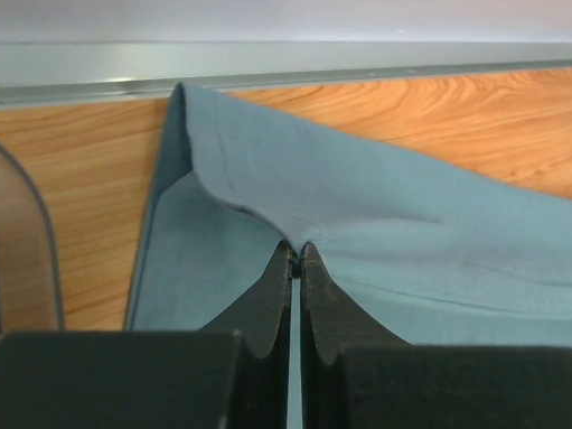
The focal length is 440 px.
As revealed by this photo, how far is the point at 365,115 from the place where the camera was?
0.997 feet

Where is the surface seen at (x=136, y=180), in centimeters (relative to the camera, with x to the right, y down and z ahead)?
(-7.4, -1.7, 21.7)

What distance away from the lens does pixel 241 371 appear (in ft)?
0.123

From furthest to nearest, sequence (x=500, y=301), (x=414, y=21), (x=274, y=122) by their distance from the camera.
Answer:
(x=500, y=301) > (x=414, y=21) > (x=274, y=122)

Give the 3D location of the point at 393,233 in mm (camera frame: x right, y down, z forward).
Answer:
(72, 13, 290)

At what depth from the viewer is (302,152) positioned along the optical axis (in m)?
0.266

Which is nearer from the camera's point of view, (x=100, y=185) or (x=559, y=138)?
(x=100, y=185)

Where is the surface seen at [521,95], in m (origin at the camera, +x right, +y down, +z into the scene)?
(0.232, -0.117, 0.417)

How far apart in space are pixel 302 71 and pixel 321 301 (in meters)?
0.221

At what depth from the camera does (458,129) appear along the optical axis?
35.8cm

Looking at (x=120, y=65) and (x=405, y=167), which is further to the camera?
(x=405, y=167)

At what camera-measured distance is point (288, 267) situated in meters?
0.125

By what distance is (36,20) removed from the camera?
18.8 cm

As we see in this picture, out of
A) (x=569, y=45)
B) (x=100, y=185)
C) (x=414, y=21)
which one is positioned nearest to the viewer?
(x=100, y=185)

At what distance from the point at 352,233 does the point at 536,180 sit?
0.249 m

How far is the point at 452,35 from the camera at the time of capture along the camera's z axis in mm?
357

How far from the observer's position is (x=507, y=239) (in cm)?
35.8

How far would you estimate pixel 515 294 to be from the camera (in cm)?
35.2

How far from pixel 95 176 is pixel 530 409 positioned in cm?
20.9

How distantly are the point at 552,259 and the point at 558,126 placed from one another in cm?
15.9

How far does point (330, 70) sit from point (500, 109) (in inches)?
7.68

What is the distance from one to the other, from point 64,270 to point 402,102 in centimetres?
25.3
